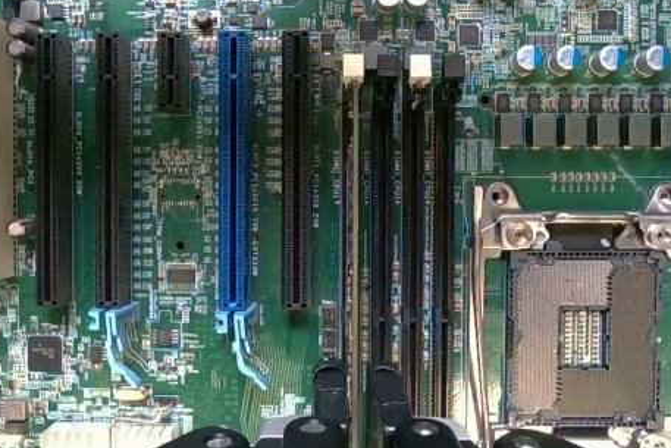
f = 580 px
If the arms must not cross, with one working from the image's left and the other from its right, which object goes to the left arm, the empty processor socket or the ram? the ram
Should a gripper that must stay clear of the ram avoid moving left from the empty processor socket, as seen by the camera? yes
